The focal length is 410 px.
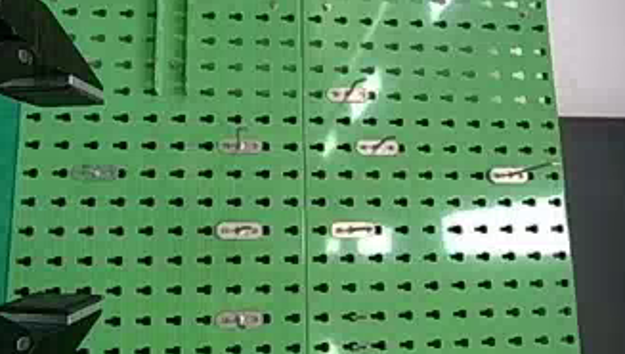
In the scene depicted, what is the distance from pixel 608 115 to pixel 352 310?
80.9 cm

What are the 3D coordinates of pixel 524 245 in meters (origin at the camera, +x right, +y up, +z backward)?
(0.427, -0.141, -0.864)

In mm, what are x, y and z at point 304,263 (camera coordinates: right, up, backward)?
(-16, -166, -788)

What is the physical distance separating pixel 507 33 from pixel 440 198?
401 mm

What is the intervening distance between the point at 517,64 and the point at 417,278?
51.3 centimetres

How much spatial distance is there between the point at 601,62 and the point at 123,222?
3.911 feet

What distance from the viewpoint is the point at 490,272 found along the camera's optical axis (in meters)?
0.843

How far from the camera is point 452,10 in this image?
3.070 ft

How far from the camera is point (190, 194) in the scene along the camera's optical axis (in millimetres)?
777

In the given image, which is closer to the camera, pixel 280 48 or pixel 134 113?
pixel 134 113

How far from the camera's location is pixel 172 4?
84.2 centimetres

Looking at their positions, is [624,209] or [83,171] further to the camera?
[624,209]

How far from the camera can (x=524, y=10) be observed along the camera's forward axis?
3.165ft

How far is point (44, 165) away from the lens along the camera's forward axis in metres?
0.744

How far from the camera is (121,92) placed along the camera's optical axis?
0.806 metres

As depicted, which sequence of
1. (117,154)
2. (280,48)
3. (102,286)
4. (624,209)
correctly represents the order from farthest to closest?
(624,209)
(280,48)
(117,154)
(102,286)

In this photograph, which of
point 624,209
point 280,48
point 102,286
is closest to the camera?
point 102,286

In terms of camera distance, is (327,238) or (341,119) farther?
(341,119)

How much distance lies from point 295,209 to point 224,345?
0.940 ft

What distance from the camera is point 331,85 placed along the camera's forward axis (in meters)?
0.862

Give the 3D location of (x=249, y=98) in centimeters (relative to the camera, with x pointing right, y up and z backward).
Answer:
(-12.8, 15.7, -83.0)

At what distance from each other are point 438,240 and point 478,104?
0.302 meters

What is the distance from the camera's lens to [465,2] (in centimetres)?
94.4
